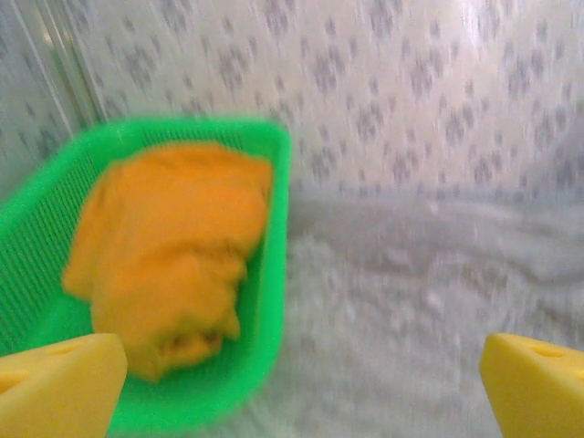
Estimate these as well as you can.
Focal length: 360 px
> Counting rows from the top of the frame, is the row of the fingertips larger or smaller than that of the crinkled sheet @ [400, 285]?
larger
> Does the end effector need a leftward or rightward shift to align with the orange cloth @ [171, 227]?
left
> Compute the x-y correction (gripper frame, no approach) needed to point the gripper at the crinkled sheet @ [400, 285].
10.7 cm to the right, then 15.8 cm down
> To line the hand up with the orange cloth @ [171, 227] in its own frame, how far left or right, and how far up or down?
12.1 cm to the left, then 7.9 cm down
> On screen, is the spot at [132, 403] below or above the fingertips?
below
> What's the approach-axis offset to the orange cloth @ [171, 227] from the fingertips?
22.8 cm
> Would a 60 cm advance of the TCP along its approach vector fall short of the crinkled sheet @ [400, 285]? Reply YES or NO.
NO
